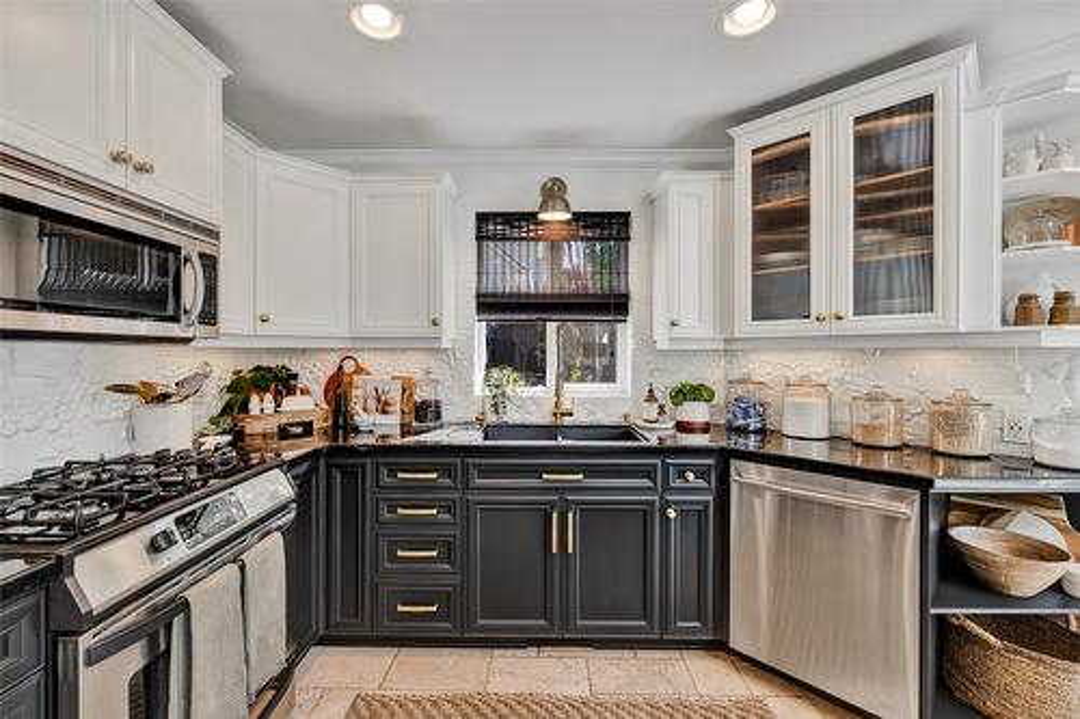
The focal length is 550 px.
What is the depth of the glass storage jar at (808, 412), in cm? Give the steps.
Edge pixels: (805, 378), (805, 439)
True size ≈ 29.6 cm
Size in pixels = 439 - 378 = 61 px
Distance from the camera = focal length · true size / size in pixels = 550 · 29.6 / 61 = 266.9 cm
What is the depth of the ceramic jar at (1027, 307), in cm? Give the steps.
Edge pixels: (1029, 292), (1029, 326)
True size ≈ 13.2 cm
Size in pixels = 326 - 292 = 34 px
Distance from the camera = focal length · true size / size in pixels = 550 · 13.2 / 34 = 213.5 cm
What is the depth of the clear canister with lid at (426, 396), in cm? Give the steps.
Edge pixels: (428, 369), (428, 430)
True size ≈ 35.0 cm
Size in pixels = 430 - 369 = 61 px
Distance from the camera = focal length · true size / size in pixels = 550 · 35.0 / 61 = 315.6 cm
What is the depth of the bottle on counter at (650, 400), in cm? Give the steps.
Edge pixels: (651, 382), (651, 423)
True size ≈ 23.5 cm
Size in pixels = 423 - 382 = 41 px
Distance from the camera = focal length · true size / size in pixels = 550 · 23.5 / 41 = 315.2 cm
